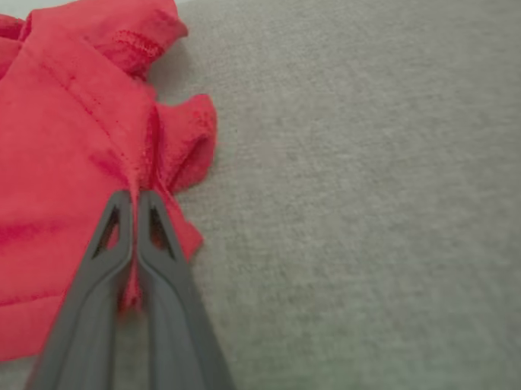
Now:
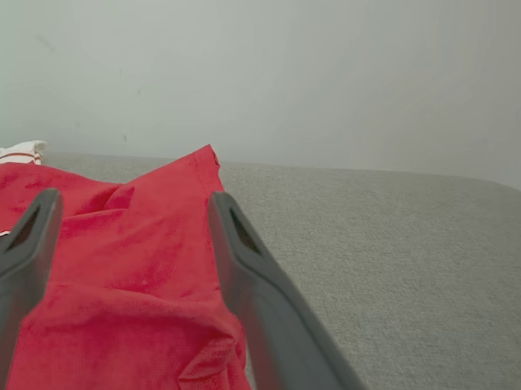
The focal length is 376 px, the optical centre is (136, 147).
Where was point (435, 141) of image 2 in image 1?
out of view
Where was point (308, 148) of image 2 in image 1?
out of view
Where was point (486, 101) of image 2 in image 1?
out of view
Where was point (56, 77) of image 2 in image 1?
out of view
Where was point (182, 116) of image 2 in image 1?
out of view
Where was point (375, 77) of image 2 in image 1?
out of view
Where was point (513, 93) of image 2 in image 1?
out of view
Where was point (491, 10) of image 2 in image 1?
out of view
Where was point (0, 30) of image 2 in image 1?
out of view
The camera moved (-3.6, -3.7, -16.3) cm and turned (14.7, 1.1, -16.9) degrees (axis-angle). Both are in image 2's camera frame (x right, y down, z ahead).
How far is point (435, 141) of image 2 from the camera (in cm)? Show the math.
Same point in image 1: out of view, so can't triangulate
Depth: about 61.8 cm
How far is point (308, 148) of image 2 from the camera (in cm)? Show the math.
Same point in image 1: out of view, so can't triangulate
Depth: about 66.6 cm
